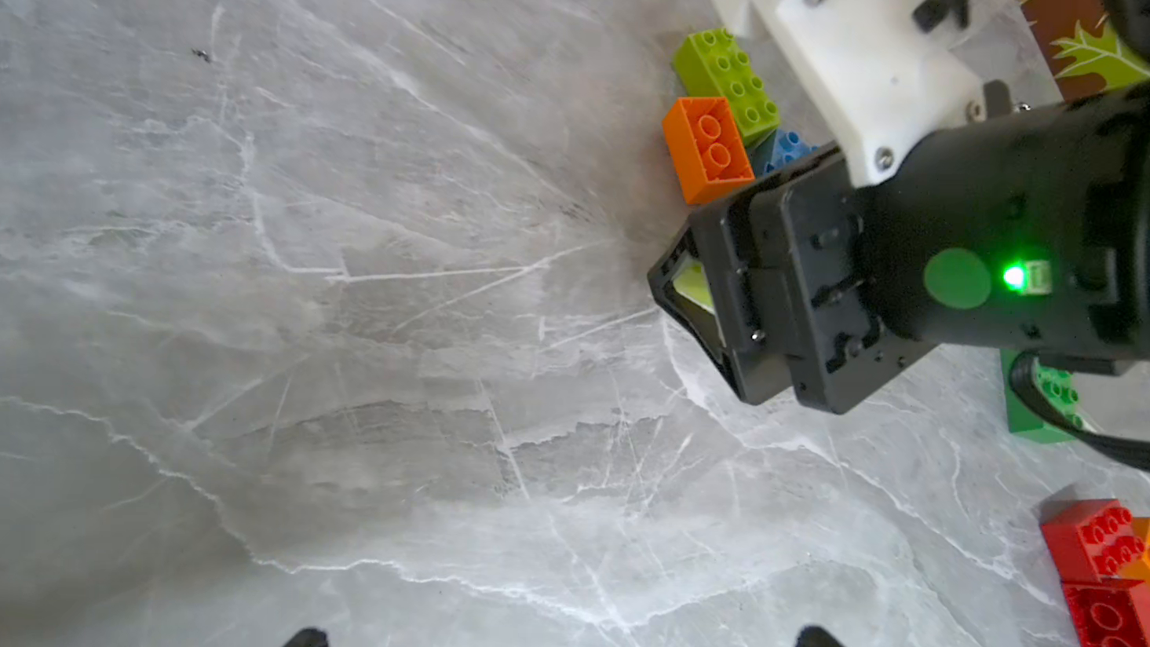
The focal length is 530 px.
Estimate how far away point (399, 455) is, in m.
0.21
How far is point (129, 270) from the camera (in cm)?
19.4
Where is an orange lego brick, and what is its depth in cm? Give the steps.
Location: (712, 162)
Edges: (672, 158), (739, 134)
Span in the image = sqrt((739 - 672)^2 + (158 - 134)^2) = 71 px
Actual span: about 3.9 cm
Distance from the camera = focal length * actual span / span in the image = 530 * 3.9 / 71 = 29.1 cm
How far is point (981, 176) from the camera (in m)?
0.13
